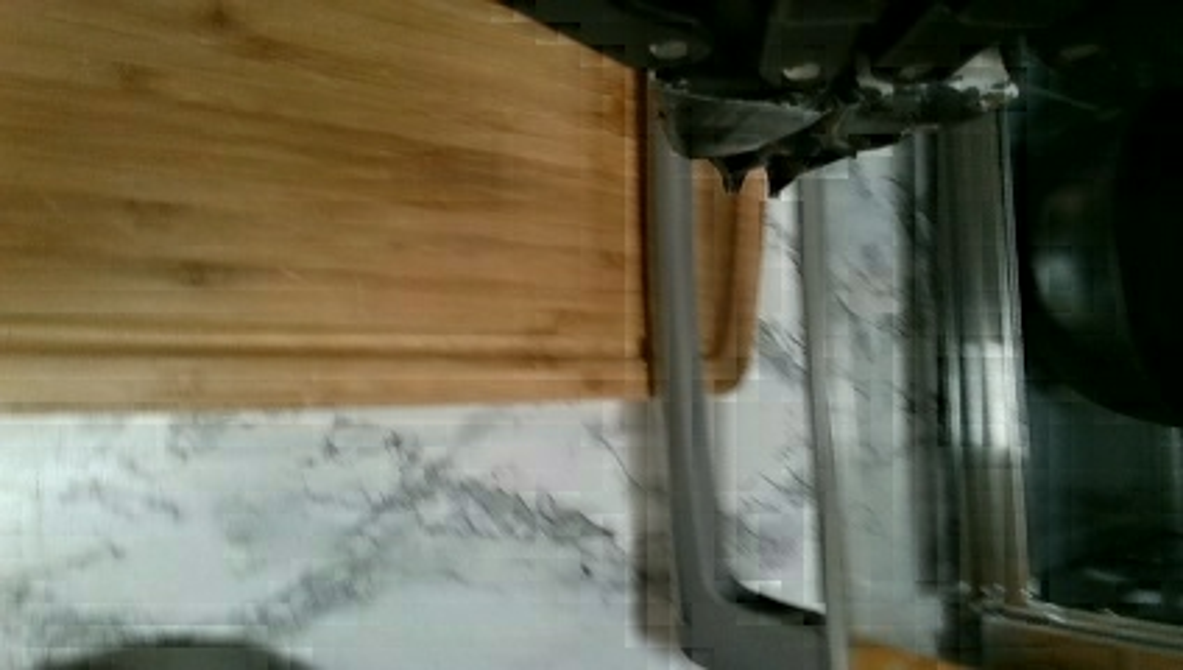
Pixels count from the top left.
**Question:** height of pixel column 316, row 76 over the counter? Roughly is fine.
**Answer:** It's 0.02 m up.

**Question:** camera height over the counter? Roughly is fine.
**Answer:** The camera is at 0.27 m.

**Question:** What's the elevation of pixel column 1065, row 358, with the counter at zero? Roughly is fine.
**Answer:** Its height is 0.06 m.

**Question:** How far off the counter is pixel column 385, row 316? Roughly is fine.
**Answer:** Its height is 0.02 m.

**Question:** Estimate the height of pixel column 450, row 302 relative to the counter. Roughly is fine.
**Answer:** It's 0.02 m up.

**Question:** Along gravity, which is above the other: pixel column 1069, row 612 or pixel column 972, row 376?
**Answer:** Pixel column 1069, row 612 is higher.

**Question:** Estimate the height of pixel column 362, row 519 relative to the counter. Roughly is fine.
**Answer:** It's 0.00 m up.

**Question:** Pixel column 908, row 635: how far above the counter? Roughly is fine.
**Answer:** Its height is 0.00 m.

